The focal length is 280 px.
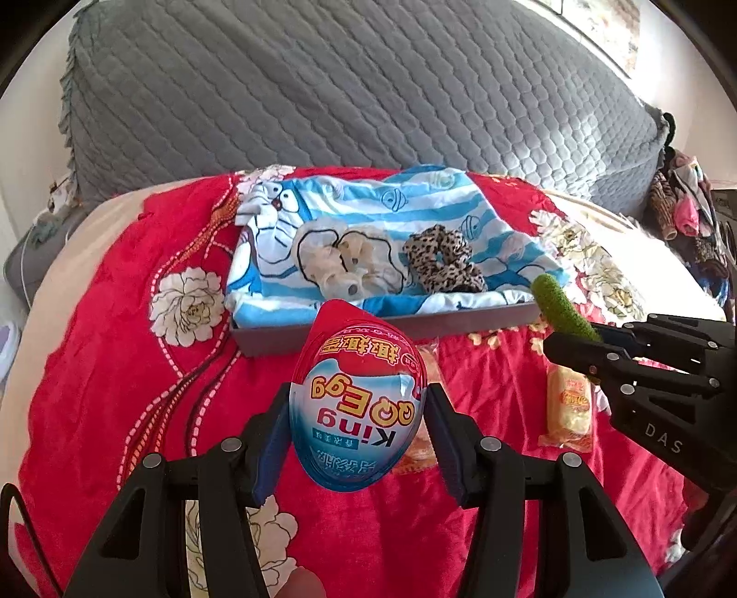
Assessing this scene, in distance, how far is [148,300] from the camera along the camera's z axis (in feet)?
0.76

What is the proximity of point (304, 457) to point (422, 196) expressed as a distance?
1.160 ft

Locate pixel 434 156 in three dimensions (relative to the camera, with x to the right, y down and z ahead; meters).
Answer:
(0.158, -0.361, 0.562)

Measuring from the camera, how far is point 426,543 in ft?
0.46

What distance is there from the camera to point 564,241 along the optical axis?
0.38 m

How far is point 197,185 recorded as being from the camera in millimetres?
389

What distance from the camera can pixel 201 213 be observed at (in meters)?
0.34

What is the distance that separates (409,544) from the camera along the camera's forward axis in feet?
0.47

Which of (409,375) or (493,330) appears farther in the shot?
(493,330)

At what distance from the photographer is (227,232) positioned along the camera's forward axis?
311mm

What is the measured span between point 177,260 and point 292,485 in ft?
0.88

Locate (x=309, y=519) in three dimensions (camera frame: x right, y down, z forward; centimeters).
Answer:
(-3.7, 13.6, 15.2)

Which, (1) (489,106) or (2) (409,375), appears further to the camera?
(1) (489,106)

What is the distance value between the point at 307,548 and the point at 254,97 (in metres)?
0.66

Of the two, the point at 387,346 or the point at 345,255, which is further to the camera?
the point at 345,255

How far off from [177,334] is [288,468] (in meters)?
0.17

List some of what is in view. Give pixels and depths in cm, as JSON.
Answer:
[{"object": "blue striped cartoon cloth", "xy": [369, 207], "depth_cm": 37.0}, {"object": "grey tray", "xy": [415, 324], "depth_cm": 23.3}, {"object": "cream scrunchie", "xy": [350, 262], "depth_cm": 26.8}, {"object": "leopard scrunchie", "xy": [442, 262], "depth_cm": 28.0}, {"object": "grey quilted headboard", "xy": [369, 92], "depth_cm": 44.7}]

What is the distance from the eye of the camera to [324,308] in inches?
4.94
